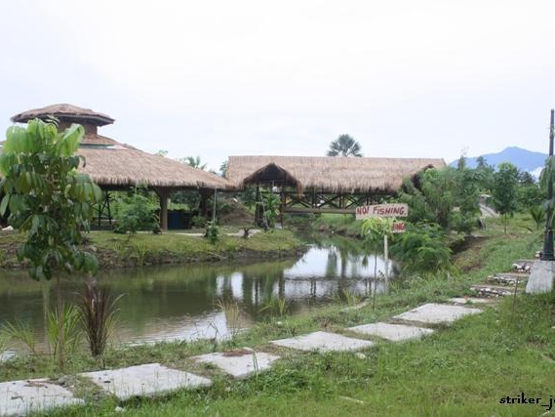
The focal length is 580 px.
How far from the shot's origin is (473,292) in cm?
677

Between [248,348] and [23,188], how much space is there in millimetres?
1948

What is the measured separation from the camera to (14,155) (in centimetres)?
379

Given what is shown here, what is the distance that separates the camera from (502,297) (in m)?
6.31

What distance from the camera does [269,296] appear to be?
10.5m

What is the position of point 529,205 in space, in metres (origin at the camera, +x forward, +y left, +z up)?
(20.88, -9.12, 0.11)

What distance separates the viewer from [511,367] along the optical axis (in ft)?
12.5

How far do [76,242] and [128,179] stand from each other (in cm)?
1346

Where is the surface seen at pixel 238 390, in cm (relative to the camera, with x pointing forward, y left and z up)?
(344, 23, -108)

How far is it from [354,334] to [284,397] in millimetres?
1660

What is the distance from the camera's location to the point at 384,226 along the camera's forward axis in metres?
7.96

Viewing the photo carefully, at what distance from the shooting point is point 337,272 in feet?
46.2

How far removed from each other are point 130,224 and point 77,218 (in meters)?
11.5

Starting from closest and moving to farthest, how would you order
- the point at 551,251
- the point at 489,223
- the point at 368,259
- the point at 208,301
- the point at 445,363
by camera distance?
1. the point at 445,363
2. the point at 551,251
3. the point at 208,301
4. the point at 368,259
5. the point at 489,223

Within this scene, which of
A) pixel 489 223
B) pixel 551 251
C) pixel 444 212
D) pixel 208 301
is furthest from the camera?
pixel 489 223

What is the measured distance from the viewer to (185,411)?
2.99 m

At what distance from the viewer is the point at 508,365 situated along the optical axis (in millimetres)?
3855

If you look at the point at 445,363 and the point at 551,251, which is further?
the point at 551,251

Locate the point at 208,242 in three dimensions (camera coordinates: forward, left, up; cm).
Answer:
(1628, 196, -97)

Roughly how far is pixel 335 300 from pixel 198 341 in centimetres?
493

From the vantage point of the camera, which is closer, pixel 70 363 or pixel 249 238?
pixel 70 363

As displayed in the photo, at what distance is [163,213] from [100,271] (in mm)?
5416
